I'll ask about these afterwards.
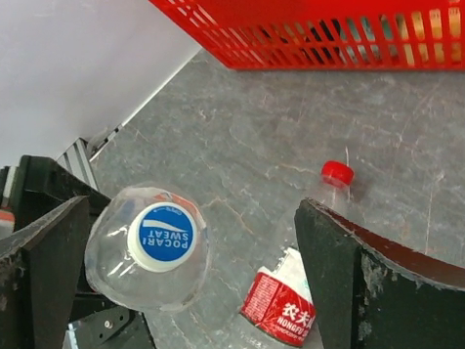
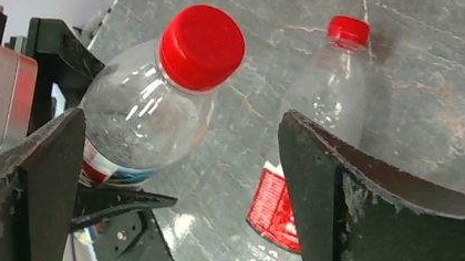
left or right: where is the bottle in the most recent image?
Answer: left
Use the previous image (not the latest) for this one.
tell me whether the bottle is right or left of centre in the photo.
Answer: left
